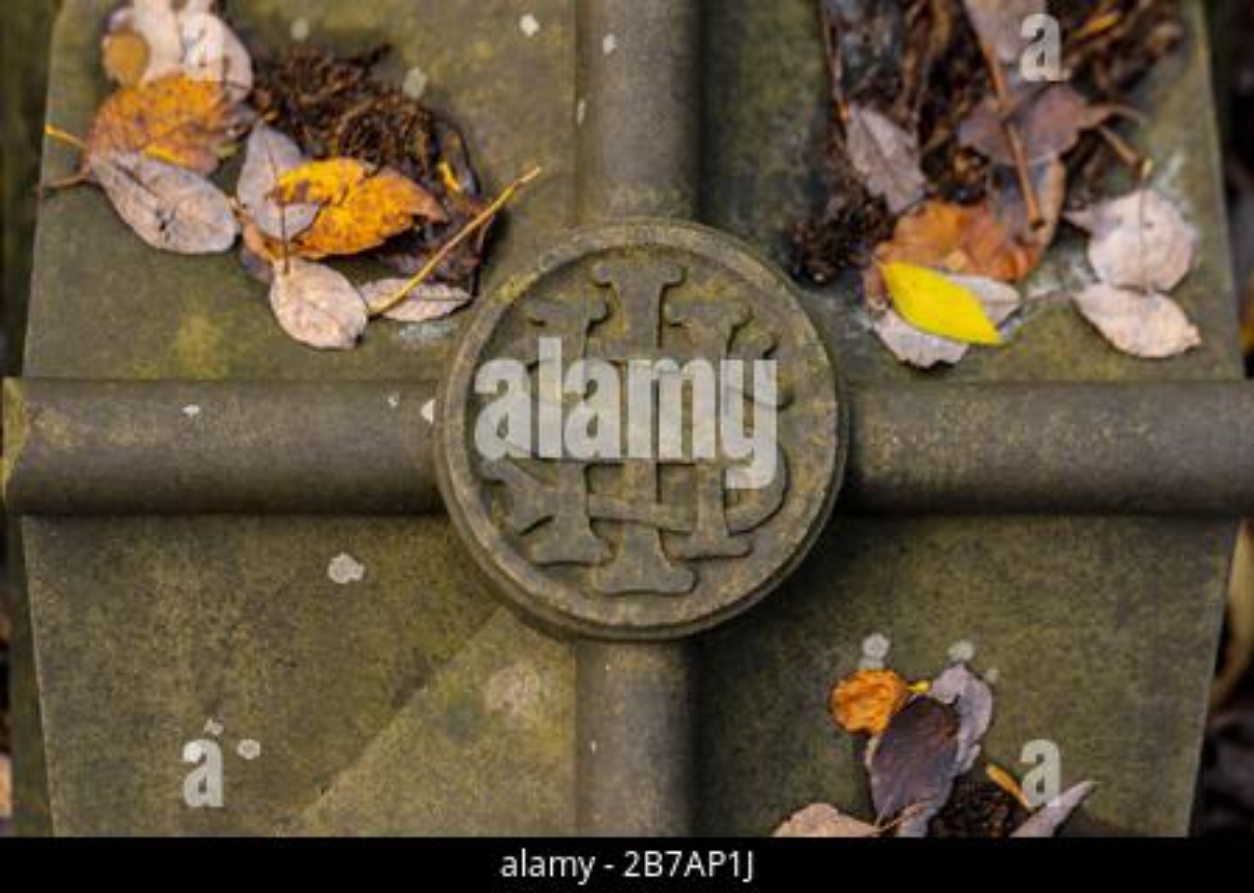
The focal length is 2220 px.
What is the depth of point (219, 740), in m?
0.902
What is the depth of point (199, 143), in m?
0.911
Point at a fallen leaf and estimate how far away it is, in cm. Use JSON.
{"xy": [356, 205], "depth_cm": 90.0}
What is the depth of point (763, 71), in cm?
93.3
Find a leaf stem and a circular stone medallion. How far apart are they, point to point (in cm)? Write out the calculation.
Leaf stem: at (1012, 135), depth ≈ 93.2 cm
Circular stone medallion: at (640, 433), depth ≈ 85.0 cm
Offset across the image ≈ 20.1 cm
Depth offset = 93.2 − 85.0 = 8.2 cm
Distance = √(offset across the image² + depth offset²) = √(20.1² + 8.2²) = 21.7 cm
